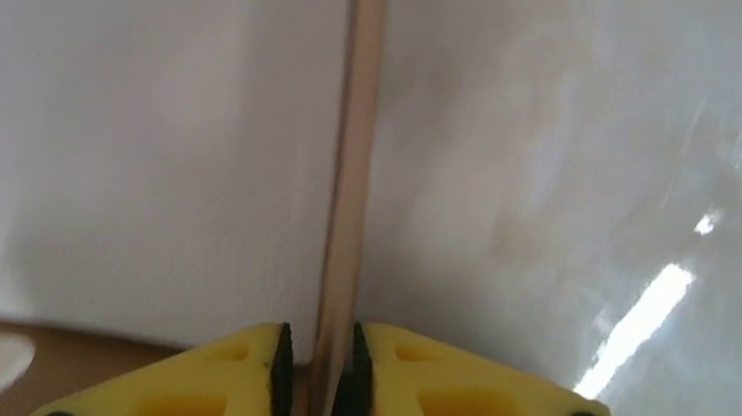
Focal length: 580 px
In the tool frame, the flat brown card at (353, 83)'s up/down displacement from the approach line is 2.7 cm up.
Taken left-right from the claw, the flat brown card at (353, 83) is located 0.7 cm to the right.
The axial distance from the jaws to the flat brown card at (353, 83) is 4.9 cm.
